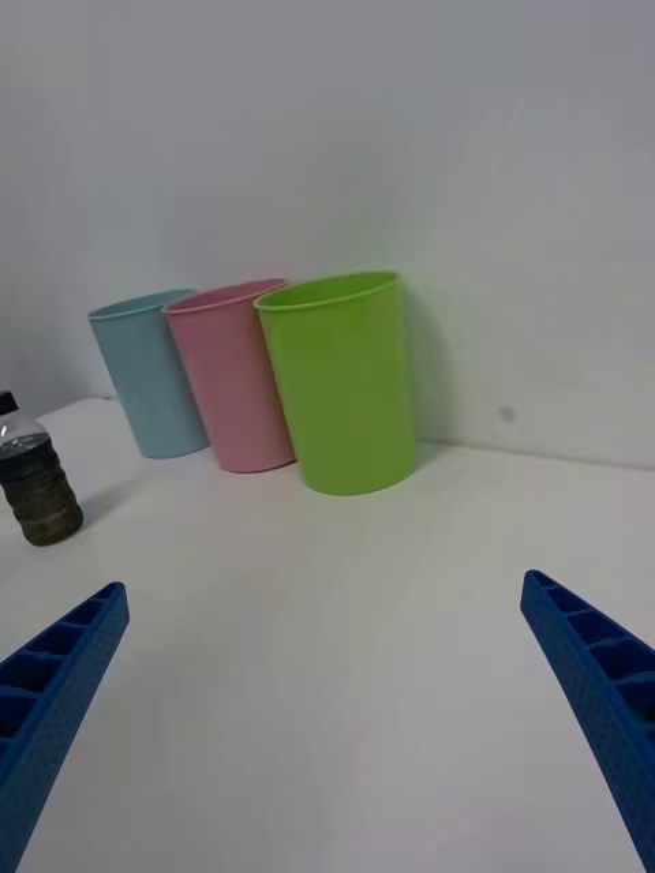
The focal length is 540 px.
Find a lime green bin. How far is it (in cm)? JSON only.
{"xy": [343, 383], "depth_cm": 53.1}
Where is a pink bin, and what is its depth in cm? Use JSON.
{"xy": [232, 375], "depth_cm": 62.3}
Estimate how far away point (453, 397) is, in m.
0.619
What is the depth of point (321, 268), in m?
0.645
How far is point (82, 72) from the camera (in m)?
0.734
